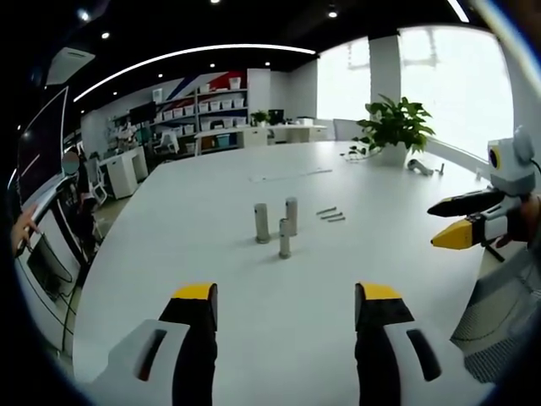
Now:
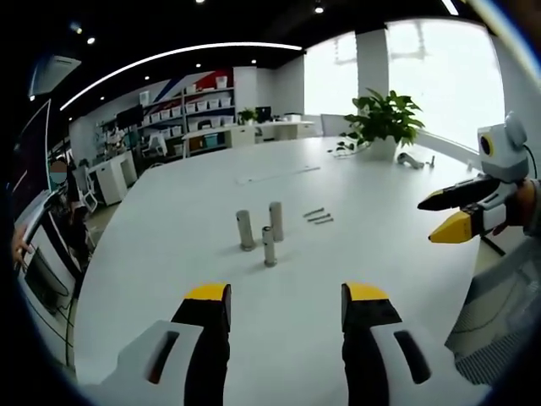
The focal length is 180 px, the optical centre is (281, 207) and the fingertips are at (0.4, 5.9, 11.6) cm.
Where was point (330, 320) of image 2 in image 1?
[341, 319]
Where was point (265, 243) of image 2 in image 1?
[282, 234]
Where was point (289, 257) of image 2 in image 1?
[303, 251]
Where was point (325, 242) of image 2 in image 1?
[337, 239]
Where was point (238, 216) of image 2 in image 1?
[256, 208]
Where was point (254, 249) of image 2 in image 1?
[269, 242]
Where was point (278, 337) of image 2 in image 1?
[289, 329]
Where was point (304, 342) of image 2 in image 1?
[316, 336]
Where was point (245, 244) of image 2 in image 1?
[260, 236]
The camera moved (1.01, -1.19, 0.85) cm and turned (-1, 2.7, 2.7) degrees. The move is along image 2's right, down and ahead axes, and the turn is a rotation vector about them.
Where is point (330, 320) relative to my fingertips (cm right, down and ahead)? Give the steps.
In image 1: (341, 319)
Lens distortion: too large to triangulate
Estimated depth ≈ 16.8 cm
Right of the camera ≈ 5.4 cm
Down from the camera ≈ 12.8 cm
Offset = (right, down, depth) - fingertips = (5.4, 12.8, 16.8) - (0.4, 5.9, 11.6) = (5.0, 6.9, 5.2) cm
Between the fingers? no
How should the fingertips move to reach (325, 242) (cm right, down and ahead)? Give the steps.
In image 1: (337, 239)
Lens distortion: small
Corrected for the turn = (337, 239) rotated by (1, -2.7, -2.7) degrees = (329, 233)
Shift in y = 233 - 242 = -9 px, too small to triangulate
Estimated depth ≈ 28.8 cm
Right of the camera ≈ 7.3 cm
Down from the camera ≈ 5.8 cm
Offset = (right, down, depth) - fingertips = (7.3, 5.8, 28.8) - (0.4, 5.9, 11.6) = (6.9, -0.1, 17.2) cm
Between the fingers? no
